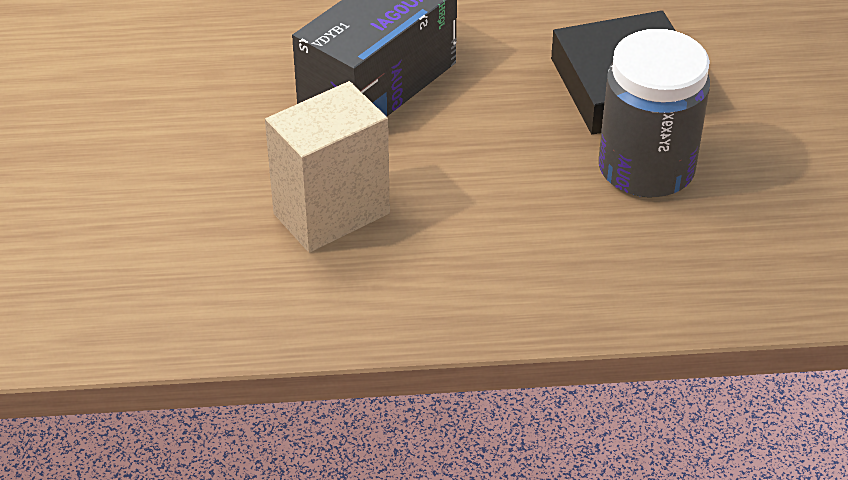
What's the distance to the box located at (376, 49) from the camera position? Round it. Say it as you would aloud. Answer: one hundred seventeen centimetres
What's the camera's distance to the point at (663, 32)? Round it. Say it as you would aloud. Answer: one hundred thirteen centimetres
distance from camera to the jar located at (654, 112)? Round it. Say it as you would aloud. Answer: one hundred ten centimetres
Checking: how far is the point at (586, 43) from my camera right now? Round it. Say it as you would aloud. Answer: one hundred twenty-four centimetres
